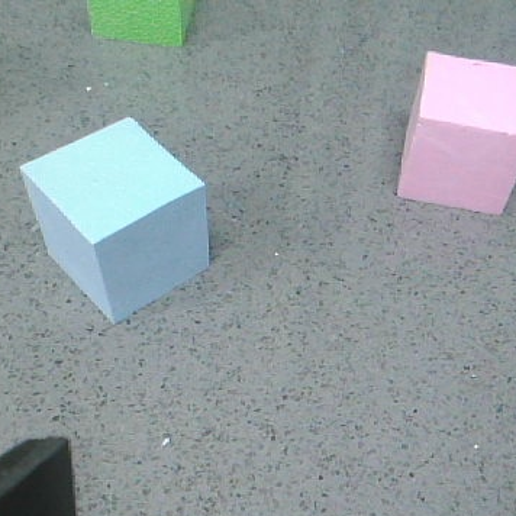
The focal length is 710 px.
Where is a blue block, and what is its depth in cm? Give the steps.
Location: (119, 209)
Endpoints: (88, 136), (162, 295)
Apparent span = √((162 − 88)² + (295 − 136)²) = 175 px
True span ≈ 8.3 cm
Depth = focal length × true span ÷ apparent span = 710 × 8.3 ÷ 175 = 33.7 cm
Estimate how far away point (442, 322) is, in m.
0.369
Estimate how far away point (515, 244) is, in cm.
40.7
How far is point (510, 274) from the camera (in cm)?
39.3
